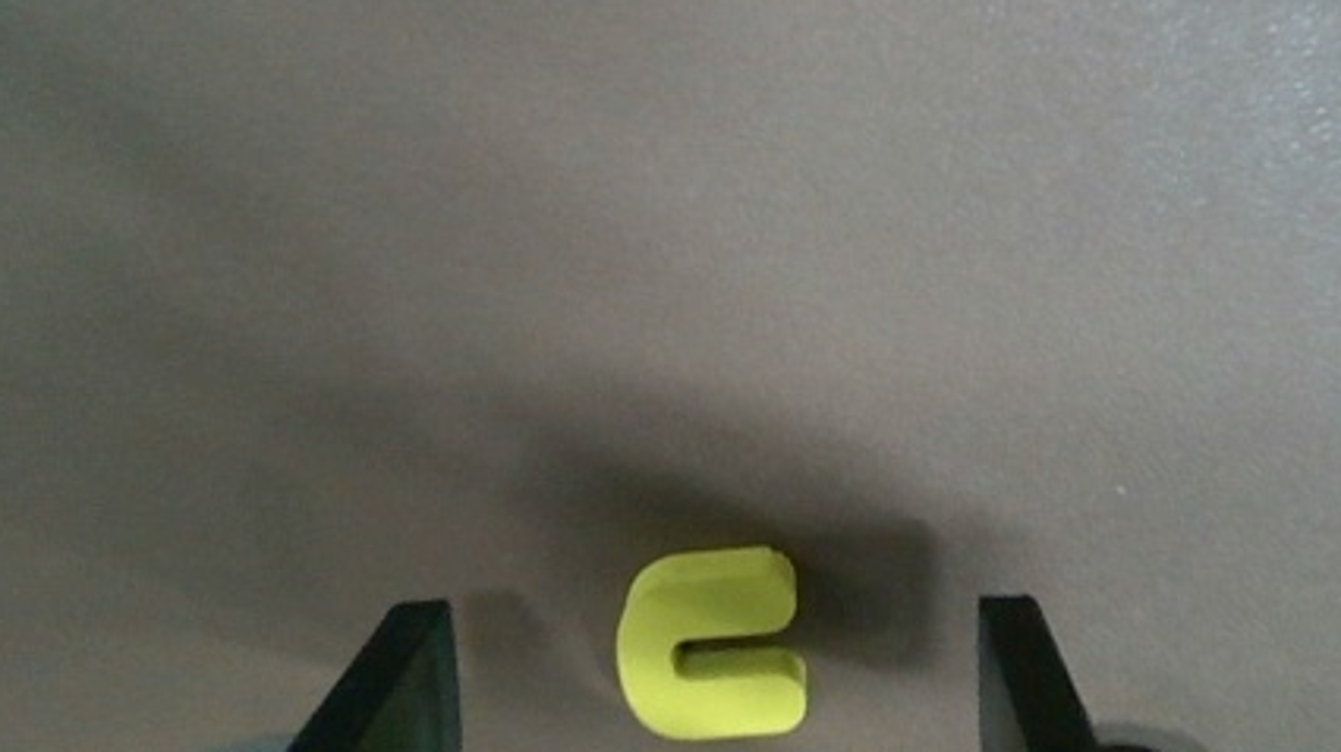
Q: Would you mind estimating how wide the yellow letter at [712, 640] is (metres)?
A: 0.023
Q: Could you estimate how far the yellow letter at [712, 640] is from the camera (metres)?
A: 0.165
